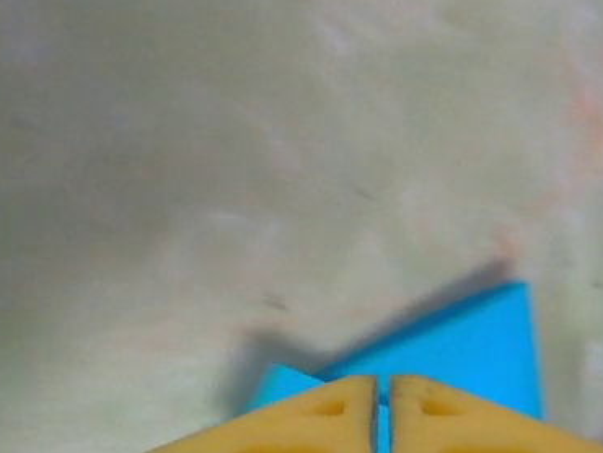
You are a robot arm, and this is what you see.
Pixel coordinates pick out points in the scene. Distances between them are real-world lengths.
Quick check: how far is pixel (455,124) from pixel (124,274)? 3 inches
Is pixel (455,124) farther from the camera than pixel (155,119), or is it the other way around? Pixel (455,124)
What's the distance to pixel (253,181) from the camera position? 5 inches
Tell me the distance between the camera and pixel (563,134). 7 inches
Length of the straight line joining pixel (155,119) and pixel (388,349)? 3 inches
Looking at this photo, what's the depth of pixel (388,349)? 6 inches
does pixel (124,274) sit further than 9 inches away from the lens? No
